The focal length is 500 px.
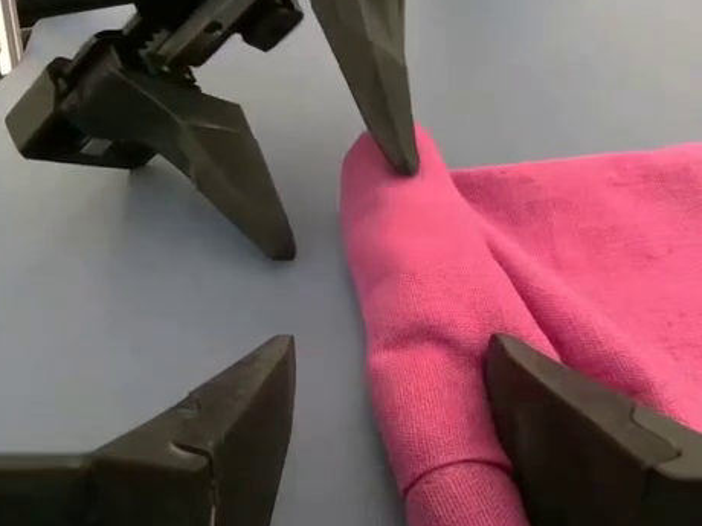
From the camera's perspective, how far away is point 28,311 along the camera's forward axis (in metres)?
0.154

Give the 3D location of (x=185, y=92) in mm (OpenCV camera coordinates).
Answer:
(-52, -53, 155)

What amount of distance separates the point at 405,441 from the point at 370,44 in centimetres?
9.5

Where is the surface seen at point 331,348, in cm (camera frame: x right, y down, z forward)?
(-0.5, 2.4, 13.8)

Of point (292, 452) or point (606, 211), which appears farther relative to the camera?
point (606, 211)

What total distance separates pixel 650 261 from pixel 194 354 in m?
0.142

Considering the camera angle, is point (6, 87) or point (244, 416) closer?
point (244, 416)

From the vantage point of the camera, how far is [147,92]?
14.5 cm

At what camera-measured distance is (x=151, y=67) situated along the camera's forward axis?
0.153 meters

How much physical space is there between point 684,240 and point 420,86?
0.379 feet

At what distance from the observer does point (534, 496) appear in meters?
0.085

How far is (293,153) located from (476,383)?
0.393ft

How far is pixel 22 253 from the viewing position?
0.555 ft

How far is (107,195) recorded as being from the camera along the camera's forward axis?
0.608 ft

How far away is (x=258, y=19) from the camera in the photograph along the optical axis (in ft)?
0.560

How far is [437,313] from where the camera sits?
116mm

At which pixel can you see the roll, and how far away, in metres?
(432, 343), 0.114 metres

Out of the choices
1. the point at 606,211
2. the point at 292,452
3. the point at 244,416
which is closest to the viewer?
the point at 244,416
